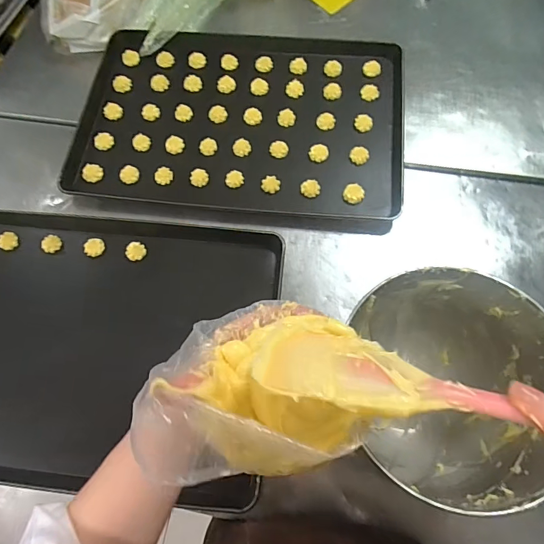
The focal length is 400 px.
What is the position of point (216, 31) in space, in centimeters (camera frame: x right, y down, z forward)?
(-12.2, -53.0, 88.5)

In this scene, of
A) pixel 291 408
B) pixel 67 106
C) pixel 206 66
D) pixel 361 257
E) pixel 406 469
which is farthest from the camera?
pixel 67 106

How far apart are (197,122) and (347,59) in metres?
0.324

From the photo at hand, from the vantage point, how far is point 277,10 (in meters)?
0.911

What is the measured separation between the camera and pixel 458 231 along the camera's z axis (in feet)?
2.211

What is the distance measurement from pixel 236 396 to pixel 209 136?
0.612m

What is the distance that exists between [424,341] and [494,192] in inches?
12.57

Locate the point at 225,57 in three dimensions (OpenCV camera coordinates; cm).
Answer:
(-9.4, -43.8, 82.2)

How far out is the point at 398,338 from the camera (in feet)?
1.872

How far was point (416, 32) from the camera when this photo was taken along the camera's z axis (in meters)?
0.844

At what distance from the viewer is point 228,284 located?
66.3cm

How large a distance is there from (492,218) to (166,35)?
71.9cm

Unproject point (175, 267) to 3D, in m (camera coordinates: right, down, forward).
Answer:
(-0.162, -0.008, 0.671)

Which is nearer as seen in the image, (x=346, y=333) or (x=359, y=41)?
(x=346, y=333)

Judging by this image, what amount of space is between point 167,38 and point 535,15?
0.776 m

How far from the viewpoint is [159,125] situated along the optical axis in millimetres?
776

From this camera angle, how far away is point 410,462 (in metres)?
0.512

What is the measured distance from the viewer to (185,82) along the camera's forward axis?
2.650 ft

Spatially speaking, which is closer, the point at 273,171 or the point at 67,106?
the point at 273,171

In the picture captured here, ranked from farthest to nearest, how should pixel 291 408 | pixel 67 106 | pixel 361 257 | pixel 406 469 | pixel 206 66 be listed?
pixel 67 106 → pixel 206 66 → pixel 361 257 → pixel 406 469 → pixel 291 408

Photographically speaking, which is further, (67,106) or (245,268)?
(67,106)

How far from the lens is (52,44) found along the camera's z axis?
874 mm

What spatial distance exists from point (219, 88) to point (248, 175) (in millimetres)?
215
